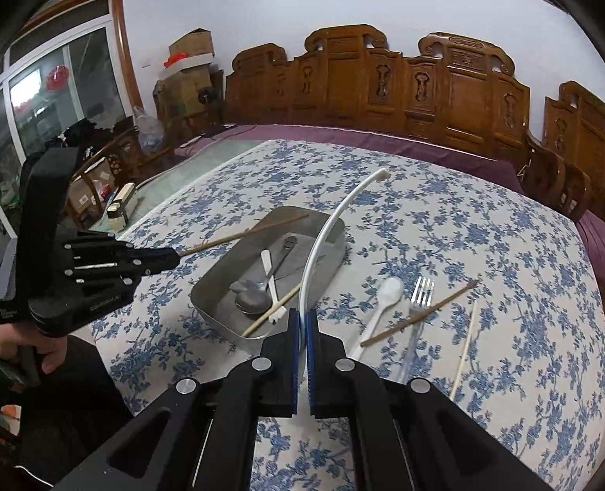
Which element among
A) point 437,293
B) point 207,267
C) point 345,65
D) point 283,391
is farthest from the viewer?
point 345,65

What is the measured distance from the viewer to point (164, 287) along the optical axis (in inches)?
13.66

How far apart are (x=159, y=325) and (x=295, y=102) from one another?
1.533 metres

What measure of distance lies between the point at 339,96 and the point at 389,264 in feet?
4.152

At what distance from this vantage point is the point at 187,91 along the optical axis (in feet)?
4.828

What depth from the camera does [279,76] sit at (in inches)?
53.42

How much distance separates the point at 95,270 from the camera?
0.125m

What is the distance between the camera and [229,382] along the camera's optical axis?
66 millimetres

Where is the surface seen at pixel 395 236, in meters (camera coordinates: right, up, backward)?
(0.151, 0.015, -0.372)

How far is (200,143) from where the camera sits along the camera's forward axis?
1.398 meters

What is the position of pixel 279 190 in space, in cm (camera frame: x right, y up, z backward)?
(-5.0, 12.4, -52.8)

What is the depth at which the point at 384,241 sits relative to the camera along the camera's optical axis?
14.37 inches

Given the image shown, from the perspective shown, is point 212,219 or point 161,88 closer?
point 212,219

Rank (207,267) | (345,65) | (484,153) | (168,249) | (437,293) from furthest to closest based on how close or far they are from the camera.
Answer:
(345,65) > (484,153) > (207,267) > (437,293) > (168,249)

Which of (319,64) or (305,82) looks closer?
(319,64)

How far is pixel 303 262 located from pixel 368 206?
0.183m

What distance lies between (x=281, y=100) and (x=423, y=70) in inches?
37.21

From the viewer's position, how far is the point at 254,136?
1.345 metres

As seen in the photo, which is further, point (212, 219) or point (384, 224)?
point (212, 219)

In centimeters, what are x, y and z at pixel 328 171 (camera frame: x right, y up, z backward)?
(6.5, 18.4, -57.5)

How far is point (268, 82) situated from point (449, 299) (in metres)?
1.743

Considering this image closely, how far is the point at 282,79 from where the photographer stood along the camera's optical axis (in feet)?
4.452

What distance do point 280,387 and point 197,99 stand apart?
6.835ft
